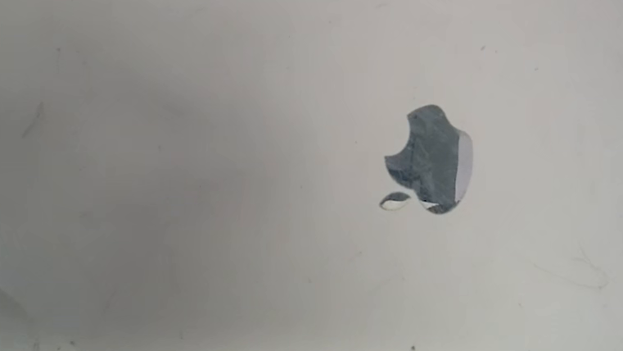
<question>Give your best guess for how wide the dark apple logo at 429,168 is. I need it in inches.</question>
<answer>around 1.0 inches</answer>
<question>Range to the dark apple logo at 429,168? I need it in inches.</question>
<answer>around 7.1 inches</answer>
